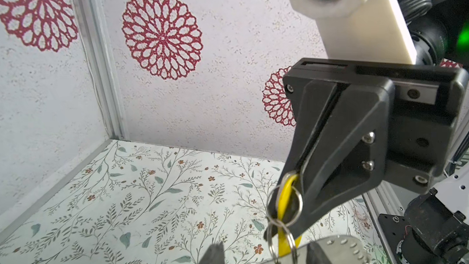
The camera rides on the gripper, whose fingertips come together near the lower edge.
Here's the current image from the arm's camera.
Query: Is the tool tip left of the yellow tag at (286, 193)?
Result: Yes
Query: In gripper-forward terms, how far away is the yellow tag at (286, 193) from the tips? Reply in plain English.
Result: That'd be 22 mm.
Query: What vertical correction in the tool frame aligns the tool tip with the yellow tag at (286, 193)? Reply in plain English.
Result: Jog 13 mm up.
